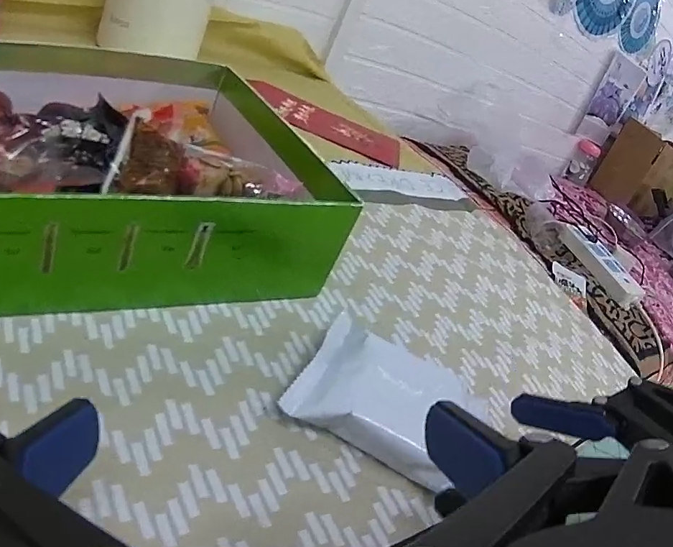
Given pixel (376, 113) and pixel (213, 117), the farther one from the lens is pixel (376, 113).
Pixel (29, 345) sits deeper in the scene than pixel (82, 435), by 3.9 inches.
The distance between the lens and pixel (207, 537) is 7.3 inches.
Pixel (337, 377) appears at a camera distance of 10.5 inches.
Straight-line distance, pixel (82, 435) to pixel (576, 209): 48.9 inches.
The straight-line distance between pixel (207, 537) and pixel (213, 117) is 13.8 inches.
